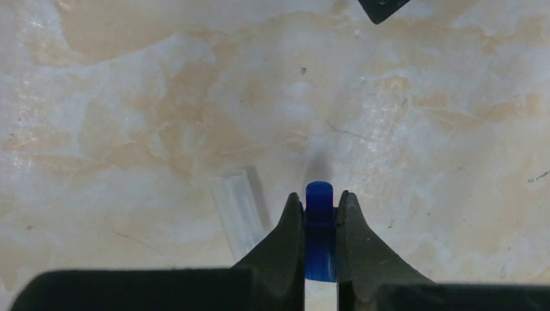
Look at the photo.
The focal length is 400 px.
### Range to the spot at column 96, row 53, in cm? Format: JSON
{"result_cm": 14.2}

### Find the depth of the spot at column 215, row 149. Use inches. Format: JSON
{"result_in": 6.1}

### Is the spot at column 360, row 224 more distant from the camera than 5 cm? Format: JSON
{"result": true}

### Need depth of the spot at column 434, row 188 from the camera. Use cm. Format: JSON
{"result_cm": 16.8}

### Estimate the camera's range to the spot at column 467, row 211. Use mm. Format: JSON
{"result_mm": 173}

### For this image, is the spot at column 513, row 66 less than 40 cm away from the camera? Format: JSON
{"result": true}

